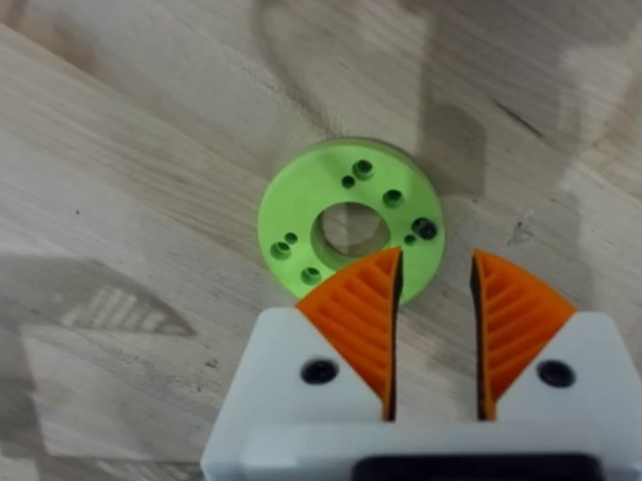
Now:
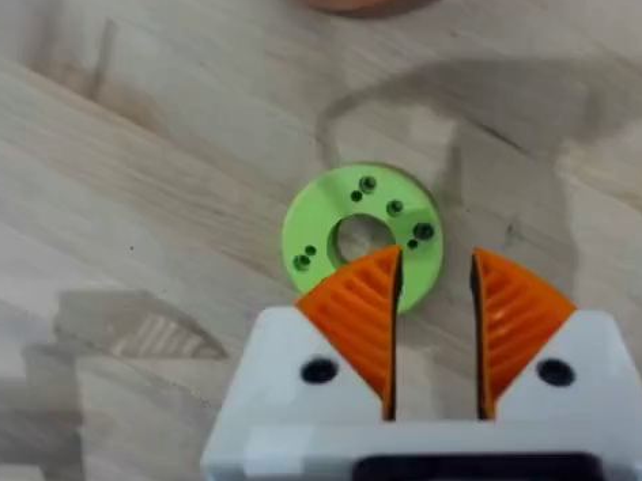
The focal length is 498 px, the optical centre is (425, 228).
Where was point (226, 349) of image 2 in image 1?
[193, 327]
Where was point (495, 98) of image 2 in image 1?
[522, 75]
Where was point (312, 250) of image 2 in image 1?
[293, 238]
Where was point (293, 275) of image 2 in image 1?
[269, 258]
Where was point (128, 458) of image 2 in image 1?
[87, 425]
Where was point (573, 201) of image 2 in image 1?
[593, 200]
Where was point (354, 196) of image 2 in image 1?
[345, 181]
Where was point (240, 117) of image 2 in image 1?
[207, 70]
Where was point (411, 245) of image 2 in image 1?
[408, 240]
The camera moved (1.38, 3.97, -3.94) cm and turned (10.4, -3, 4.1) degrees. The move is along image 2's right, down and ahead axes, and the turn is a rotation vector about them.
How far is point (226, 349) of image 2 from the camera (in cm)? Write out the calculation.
In image 1: (193, 327)
Lens distortion: small
With the camera's turn undone = (193, 327) rotated by (-10.4, 3, -4.1) degrees = (223, 438)
Disparity in y = 438 - 349 = 89 px
Pixels from centre = 438 - 228 = 210 px
Depth = (focal length · move down - pixels from centre · move ahead) / disparity = (498 · 3.97 - 210 · (-3.94)) / 89 = (1977.06 - (-827.4)) / 89 = 2804.46 / 89 = 31.5 cm
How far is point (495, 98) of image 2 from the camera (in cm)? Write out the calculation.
In image 1: (522, 75)
Lens distortion: small
With the camera's turn undone = (522, 75) rotated by (-10.4, 3, -4.1) degrees = (537, 161)
Disparity in y = 161 - 98 = 63 px
Pixels from centre = 161 - 228 = -67 px
Depth = (focal length · move down - pixels from centre · move ahead) / disparity = (498 · 3.97 - (-67) · (-3.94)) / 63 = (1977.06 - 263.98) / 63 = 1713.08 / 63 = 27.2 cm
